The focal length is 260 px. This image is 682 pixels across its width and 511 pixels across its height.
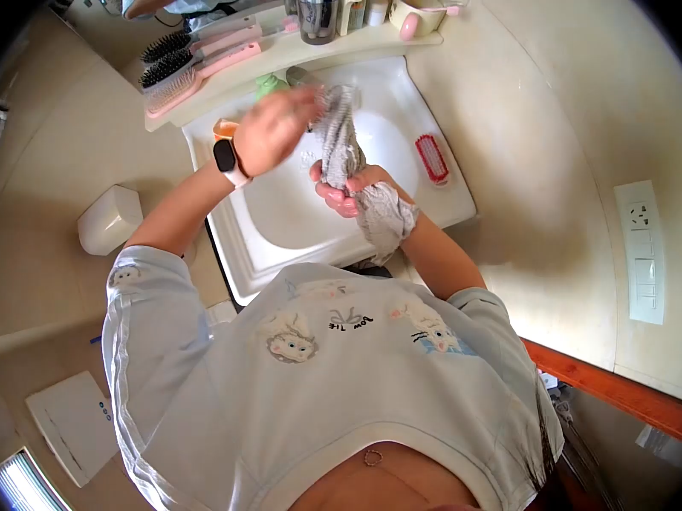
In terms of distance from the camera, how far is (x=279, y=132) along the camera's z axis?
0.221 m

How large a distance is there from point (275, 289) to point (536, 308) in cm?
54.8

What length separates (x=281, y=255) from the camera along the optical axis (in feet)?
1.933

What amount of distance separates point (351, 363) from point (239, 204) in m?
0.514

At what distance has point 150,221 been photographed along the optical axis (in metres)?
0.237

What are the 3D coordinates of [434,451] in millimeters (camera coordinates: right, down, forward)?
(66, 136, 136)

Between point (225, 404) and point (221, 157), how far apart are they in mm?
243

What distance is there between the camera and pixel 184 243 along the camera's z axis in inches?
10.66

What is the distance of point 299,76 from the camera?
451mm

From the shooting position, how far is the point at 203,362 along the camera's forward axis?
18.7 centimetres

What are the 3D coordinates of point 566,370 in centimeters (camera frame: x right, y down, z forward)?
(49.6, 24.0, 36.5)

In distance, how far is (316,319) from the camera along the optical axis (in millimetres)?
255

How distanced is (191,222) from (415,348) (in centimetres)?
26.8

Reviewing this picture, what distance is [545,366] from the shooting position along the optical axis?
0.434 meters

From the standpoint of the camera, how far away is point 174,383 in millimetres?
155

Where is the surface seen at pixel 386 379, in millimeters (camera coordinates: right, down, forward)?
(36, 97, 187)
